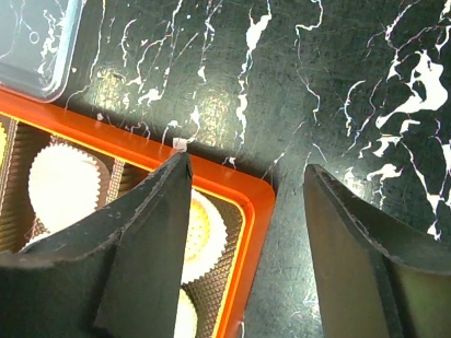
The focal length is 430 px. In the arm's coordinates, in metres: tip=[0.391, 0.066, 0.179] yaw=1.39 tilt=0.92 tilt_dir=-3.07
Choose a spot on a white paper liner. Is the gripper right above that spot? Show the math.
White paper liner: pixel (69, 179)
Spot straight below the gripper: (319, 144)
Error right in the image ≈ -0.191 m
Error up in the image ≈ -0.028 m
Image right, in the arm's axes = (cos(yaw), sin(yaw)) = (cos(1.39), sin(1.39)) = (0.180, 0.984)
Image up, in the arm's axes = (-sin(yaw), cos(yaw)) = (-0.984, 0.180)
Move = error right × image right + error up × image up = -0.191 × (0.180, 0.984) + (-0.028) × (-0.984, 0.180) = (-0.007, -0.193) m
Target = tip + move = (0.391, 0.066) + (-0.007, -0.193) = (0.384, -0.127) m
Distance to move = √((-0.007)² + (-0.193)²) = 0.193 m
Lined up (within 0.02 m)? 0.193 ≥ 0.02, so no
